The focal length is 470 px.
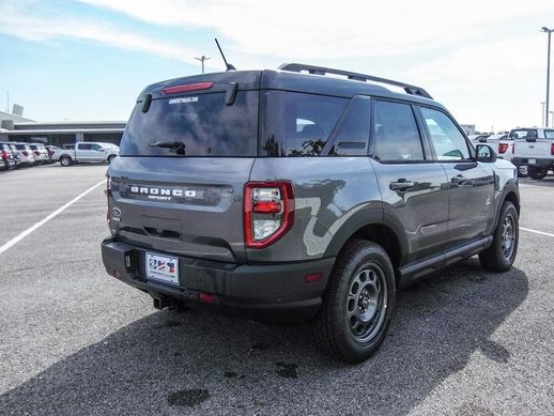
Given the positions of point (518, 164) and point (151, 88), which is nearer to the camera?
point (151, 88)

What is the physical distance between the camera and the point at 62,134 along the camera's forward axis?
53.7m

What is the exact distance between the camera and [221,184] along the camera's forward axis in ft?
9.02

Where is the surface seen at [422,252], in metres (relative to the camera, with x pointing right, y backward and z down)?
(1.20, -3.80, 0.37)

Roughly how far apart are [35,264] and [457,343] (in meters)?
4.90

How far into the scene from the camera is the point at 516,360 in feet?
10.2

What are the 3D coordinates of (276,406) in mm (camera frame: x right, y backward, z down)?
(-1, -2671, 1116)

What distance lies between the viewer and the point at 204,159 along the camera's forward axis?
9.62 feet

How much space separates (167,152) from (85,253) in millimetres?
3745

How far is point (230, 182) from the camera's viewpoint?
2718 mm

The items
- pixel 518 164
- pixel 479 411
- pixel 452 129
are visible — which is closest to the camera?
pixel 479 411

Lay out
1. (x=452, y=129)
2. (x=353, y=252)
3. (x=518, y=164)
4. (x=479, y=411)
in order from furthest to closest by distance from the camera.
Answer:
(x=518, y=164)
(x=452, y=129)
(x=353, y=252)
(x=479, y=411)

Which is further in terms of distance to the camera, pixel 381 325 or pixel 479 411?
pixel 381 325

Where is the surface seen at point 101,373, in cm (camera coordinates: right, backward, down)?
(-112, -310, 106)

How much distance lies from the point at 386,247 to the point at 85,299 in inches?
112

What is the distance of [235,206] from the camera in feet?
8.83

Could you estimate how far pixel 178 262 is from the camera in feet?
9.75

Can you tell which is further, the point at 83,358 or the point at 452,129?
the point at 452,129

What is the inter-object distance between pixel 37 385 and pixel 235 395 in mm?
1229

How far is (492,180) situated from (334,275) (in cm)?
273

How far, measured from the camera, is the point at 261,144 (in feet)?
9.03

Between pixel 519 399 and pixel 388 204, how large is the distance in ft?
4.70

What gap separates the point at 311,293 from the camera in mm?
2834
